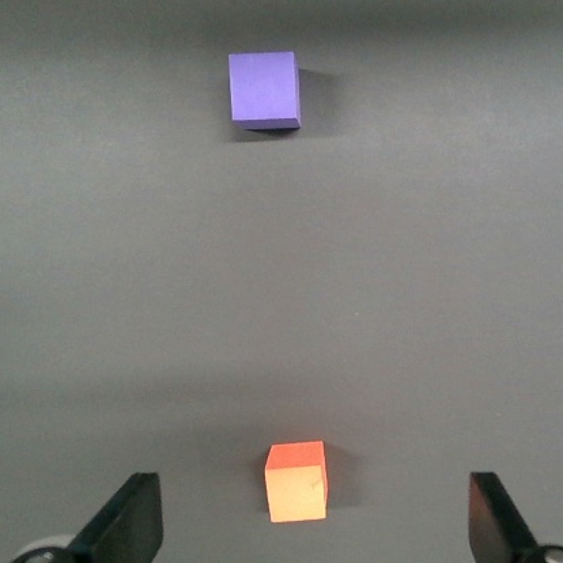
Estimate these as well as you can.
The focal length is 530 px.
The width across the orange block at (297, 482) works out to 0.067 meters.
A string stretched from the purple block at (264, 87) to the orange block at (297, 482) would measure 0.399 meters.
